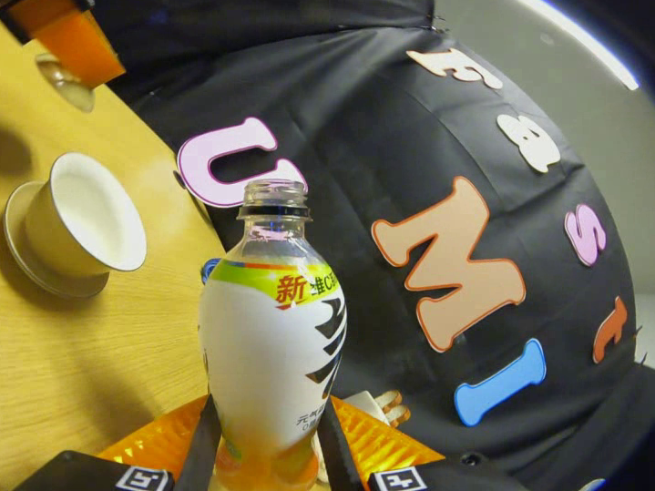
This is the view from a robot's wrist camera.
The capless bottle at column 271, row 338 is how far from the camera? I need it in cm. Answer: 8.0 centimetres
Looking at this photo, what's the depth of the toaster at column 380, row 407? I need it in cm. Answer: 40.1 centimetres
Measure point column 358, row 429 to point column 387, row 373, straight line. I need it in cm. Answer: 51.1 centimetres
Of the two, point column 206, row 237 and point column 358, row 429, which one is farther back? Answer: point column 206, row 237
